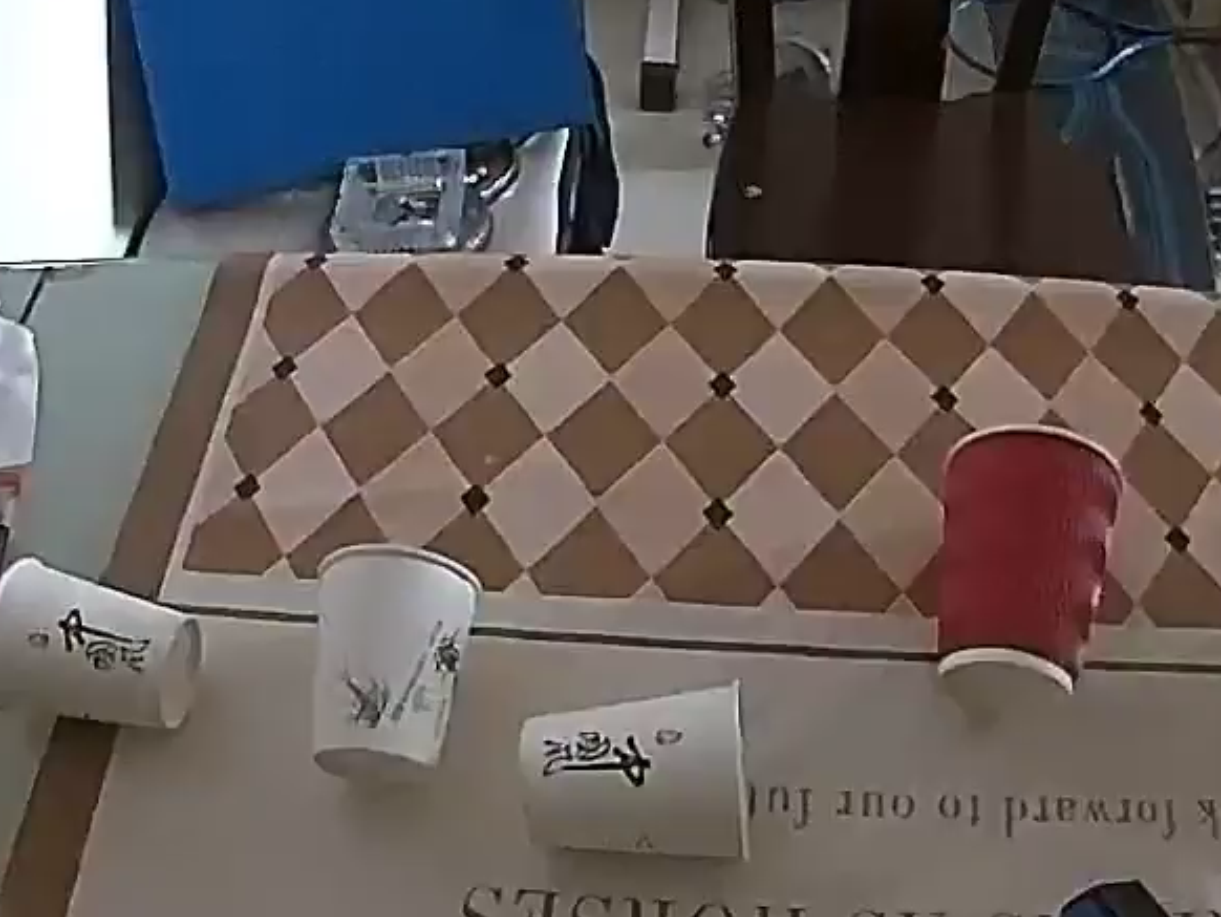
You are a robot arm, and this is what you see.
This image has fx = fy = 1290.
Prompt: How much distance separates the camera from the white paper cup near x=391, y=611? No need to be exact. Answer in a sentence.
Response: Judging by eye, the white paper cup near x=391, y=611 is 22in from the camera.

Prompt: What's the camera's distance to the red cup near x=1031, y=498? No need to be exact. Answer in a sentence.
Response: The estimated depth of the red cup near x=1031, y=498 from the camera is 21in.

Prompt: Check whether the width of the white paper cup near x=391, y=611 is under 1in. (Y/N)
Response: N

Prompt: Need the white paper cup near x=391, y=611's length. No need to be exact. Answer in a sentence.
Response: A ruler laid along the white paper cup near x=391, y=611 would read about 4in.

